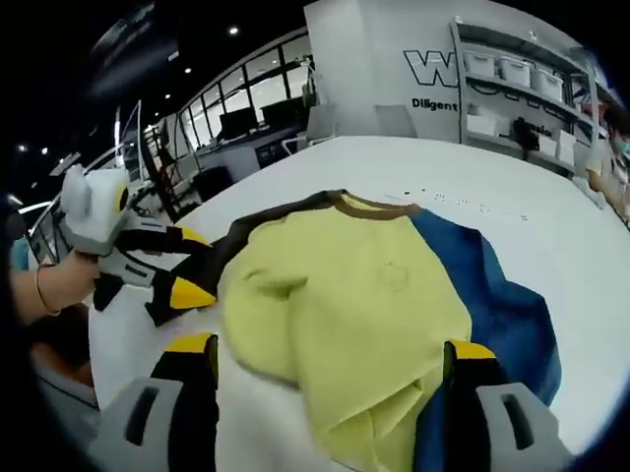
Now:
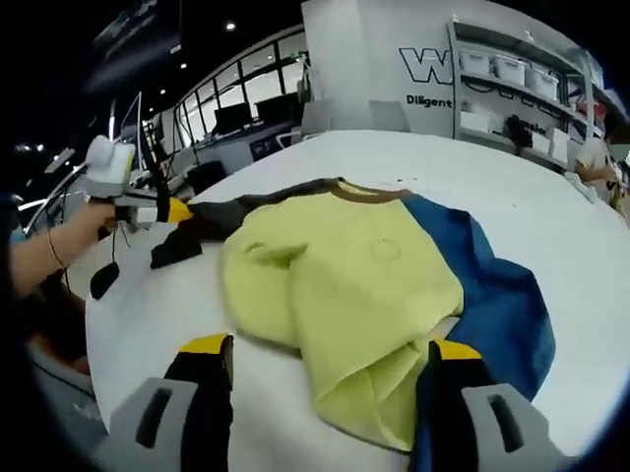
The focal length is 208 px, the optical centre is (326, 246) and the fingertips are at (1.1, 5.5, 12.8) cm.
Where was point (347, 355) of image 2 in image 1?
[349, 396]
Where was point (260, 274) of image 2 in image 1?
[261, 304]
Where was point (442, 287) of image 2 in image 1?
[450, 317]
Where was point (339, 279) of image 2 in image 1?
[343, 310]
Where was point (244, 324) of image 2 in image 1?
[245, 357]
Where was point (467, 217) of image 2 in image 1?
[477, 236]
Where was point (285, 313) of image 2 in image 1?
[287, 347]
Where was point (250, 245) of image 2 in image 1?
[251, 271]
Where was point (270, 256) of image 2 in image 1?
[271, 284]
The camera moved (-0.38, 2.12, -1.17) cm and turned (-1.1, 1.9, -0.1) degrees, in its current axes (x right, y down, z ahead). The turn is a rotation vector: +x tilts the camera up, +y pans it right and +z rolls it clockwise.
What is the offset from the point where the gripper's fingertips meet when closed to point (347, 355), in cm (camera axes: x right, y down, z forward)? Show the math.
Same point in image 1: (349, 396)
Lens distortion: too large to triangulate
Depth ~ 10.4 cm
Right of the camera ~ 1.2 cm
Down from the camera ~ 6.1 cm
From the fingertips = (right, down, depth) - fingertips = (1.2, 6.1, 10.4) - (1.1, 5.5, 12.8) = (0.1, 0.6, -2.4) cm
Would closing now pinch that exact spot? yes
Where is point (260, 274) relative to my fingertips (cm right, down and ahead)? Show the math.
Same point in image 1: (261, 304)
Lens distortion: too large to triangulate
Depth ~ 16.7 cm
Right of the camera ~ -5.5 cm
Down from the camera ~ 2.4 cm
From the fingertips = (right, down, depth) - fingertips = (-5.5, 2.4, 16.7) - (1.1, 5.5, 12.8) = (-6.6, -3.1, 3.9) cm
Would closing now pinch that exact spot? no
